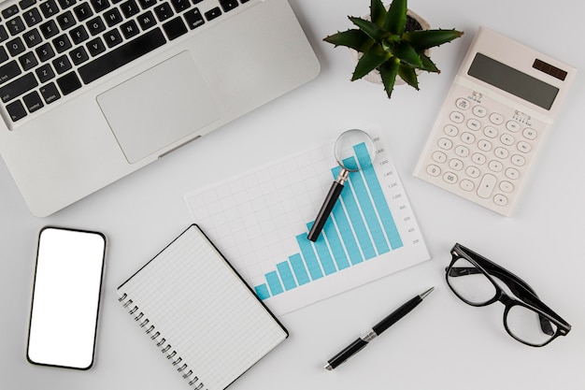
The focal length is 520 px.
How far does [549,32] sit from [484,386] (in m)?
0.56

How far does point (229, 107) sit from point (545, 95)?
18.9 inches

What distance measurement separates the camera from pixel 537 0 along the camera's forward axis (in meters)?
0.81

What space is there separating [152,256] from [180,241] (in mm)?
54

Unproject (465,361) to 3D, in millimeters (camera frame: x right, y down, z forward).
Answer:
(274, 263, 826)

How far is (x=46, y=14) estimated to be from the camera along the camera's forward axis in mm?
736

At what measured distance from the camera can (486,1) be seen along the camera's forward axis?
2.67ft

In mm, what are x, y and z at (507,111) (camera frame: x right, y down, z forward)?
(331, -128, 802)

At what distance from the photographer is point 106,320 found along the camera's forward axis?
829 mm

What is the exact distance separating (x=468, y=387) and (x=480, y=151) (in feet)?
1.22

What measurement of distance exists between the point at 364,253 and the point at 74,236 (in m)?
0.46

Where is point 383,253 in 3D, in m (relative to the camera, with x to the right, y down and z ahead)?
(0.14, 0.09, 0.82)

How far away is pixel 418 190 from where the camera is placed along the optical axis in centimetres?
82

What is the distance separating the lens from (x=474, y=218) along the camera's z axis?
82 cm

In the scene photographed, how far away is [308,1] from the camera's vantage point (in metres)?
0.81

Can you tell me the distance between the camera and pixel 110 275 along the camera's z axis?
2.73 ft

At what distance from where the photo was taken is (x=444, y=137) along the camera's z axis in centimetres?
81

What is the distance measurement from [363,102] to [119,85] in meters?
0.37
